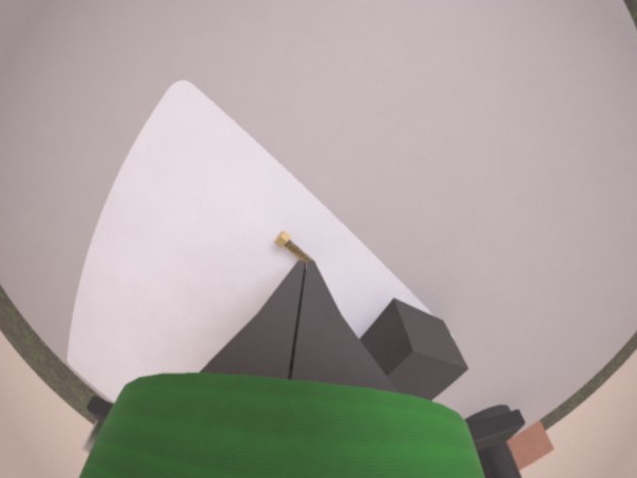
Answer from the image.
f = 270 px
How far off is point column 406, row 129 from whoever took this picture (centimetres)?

11.8 centimetres or so.

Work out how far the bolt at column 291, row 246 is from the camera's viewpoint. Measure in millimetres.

About 137 millimetres.

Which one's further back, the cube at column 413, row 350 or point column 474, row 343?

Point column 474, row 343 lies farther out.

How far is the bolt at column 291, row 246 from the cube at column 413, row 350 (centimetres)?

Around 8.1 centimetres.

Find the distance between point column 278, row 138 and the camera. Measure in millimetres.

I'd estimate 122 millimetres.

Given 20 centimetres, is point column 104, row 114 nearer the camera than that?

yep

